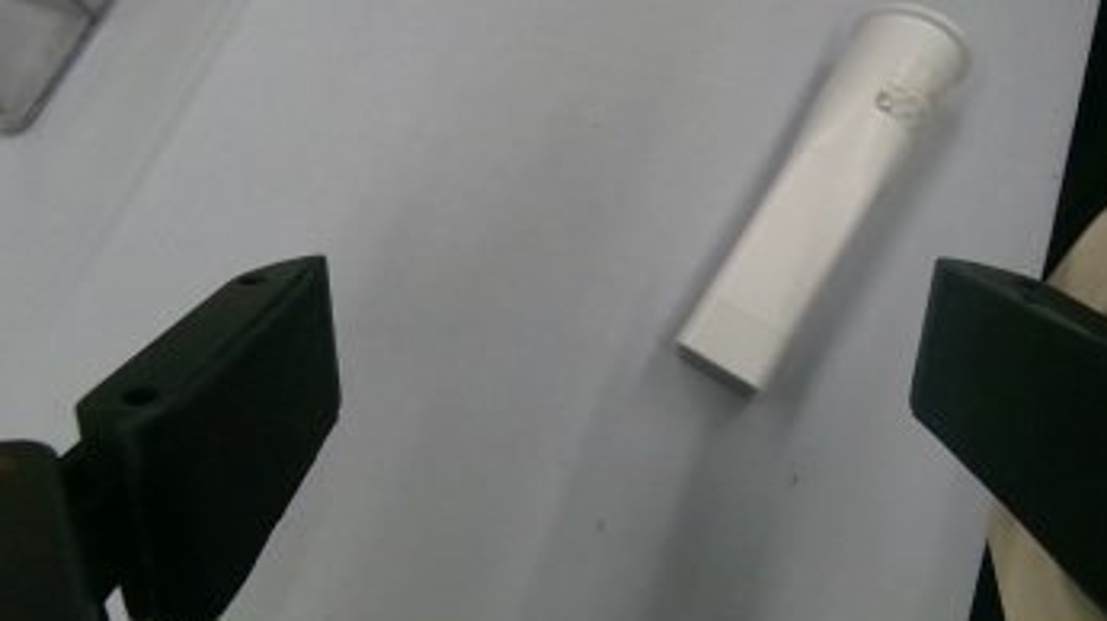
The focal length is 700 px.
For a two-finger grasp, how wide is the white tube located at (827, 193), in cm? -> 2.0
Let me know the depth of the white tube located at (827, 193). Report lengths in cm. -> 14.7
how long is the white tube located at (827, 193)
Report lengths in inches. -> 3.7
